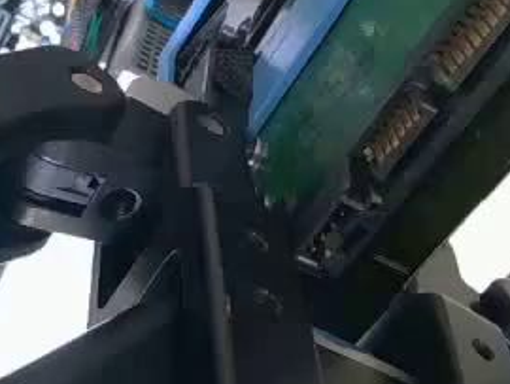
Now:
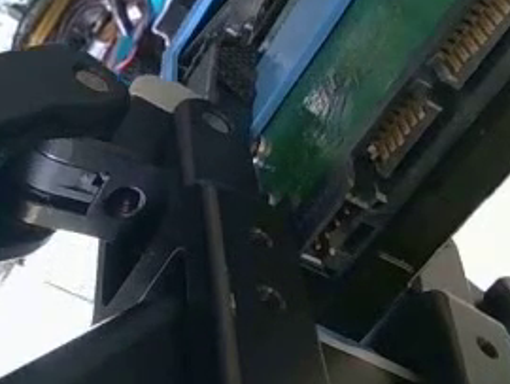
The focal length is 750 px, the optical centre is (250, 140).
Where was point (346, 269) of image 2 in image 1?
moved
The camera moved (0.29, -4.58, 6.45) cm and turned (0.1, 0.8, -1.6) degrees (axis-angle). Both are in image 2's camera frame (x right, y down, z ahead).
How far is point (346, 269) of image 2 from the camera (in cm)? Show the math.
In image 1: it moved, so can't triangulate
Depth ≈ 11.0 cm
